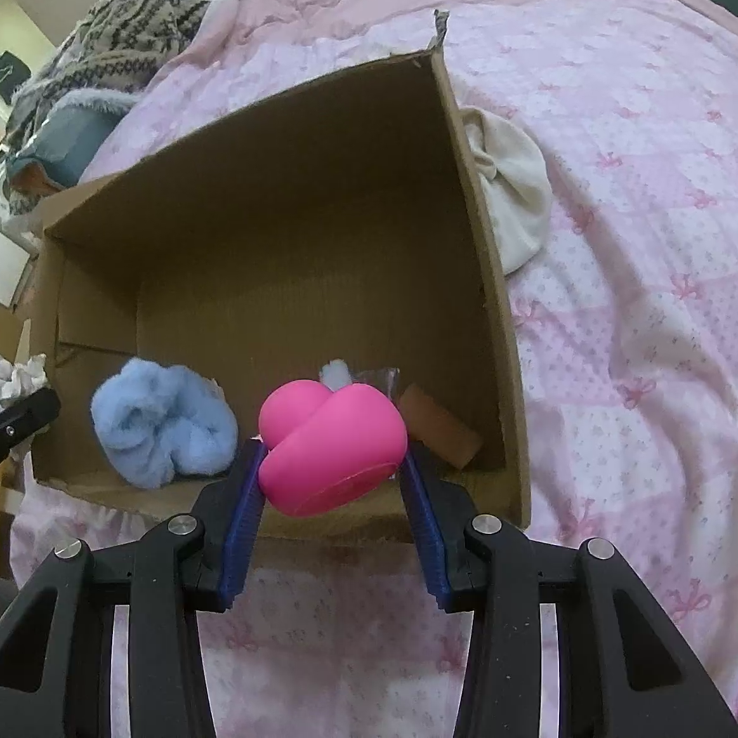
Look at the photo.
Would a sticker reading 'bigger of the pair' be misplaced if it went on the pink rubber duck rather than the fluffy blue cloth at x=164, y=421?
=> yes
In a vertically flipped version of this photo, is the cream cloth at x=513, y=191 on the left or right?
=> right
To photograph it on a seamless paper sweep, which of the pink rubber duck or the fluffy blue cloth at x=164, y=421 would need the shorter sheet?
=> the pink rubber duck
